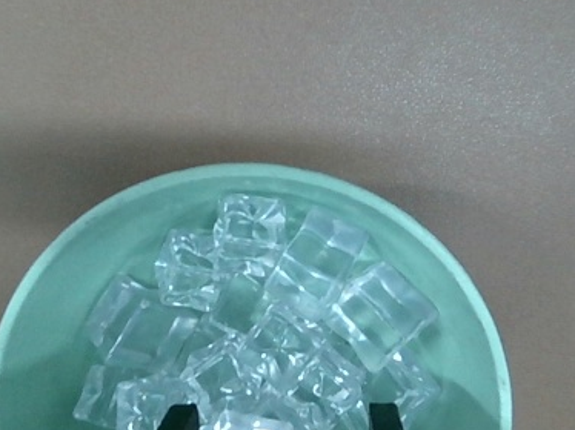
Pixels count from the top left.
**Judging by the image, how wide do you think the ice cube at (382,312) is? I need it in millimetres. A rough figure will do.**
24 mm

